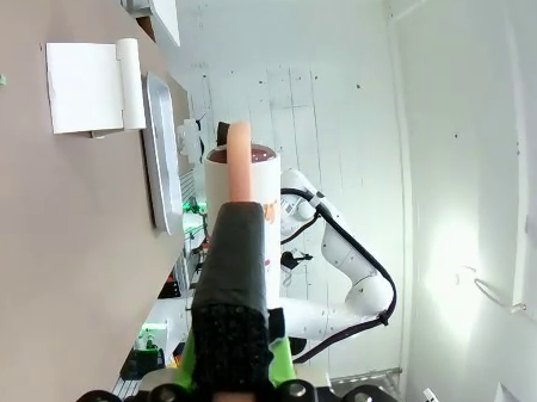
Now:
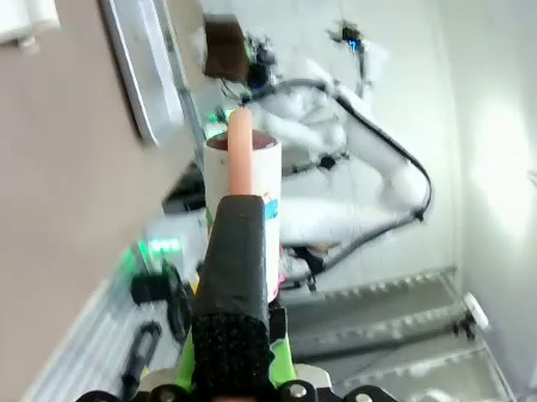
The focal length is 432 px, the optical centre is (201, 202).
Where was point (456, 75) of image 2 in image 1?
[417, 187]
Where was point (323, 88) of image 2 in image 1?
[308, 198]
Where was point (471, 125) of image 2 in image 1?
[428, 235]
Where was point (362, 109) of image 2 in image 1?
[337, 217]
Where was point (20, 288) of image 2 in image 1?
[82, 350]
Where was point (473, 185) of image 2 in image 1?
[424, 292]
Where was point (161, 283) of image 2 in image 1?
[148, 359]
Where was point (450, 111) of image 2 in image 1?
[408, 221]
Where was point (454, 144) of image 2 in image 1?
[408, 252]
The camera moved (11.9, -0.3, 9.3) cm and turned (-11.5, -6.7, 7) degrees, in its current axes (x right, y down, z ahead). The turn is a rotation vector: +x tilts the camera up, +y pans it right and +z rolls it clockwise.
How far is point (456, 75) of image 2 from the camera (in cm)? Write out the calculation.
Same point in image 1: (417, 187)
Lens distortion: too large to triangulate
Estimated depth: about 319.1 cm
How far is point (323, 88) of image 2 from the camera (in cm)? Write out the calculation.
Same point in image 1: (308, 198)
Lens distortion: too large to triangulate
Estimated depth: about 110.1 cm
